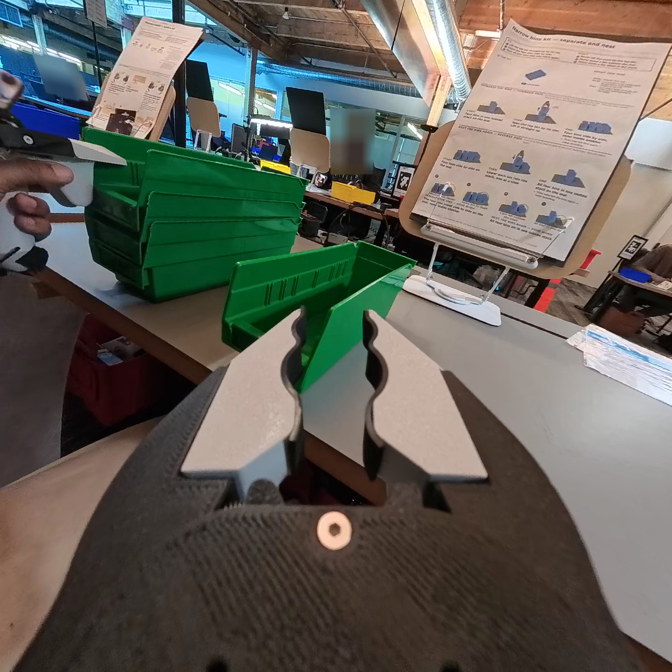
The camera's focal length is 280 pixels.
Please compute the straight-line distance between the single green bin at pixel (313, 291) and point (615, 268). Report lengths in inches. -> ~214 in
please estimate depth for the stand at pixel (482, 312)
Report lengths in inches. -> It's about 24 in away.
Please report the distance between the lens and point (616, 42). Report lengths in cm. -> Roughly 52 cm.
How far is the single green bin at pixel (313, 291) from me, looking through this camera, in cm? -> Depth: 38 cm.
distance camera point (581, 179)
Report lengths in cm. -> I'd estimate 48 cm.
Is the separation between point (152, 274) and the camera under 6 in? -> no
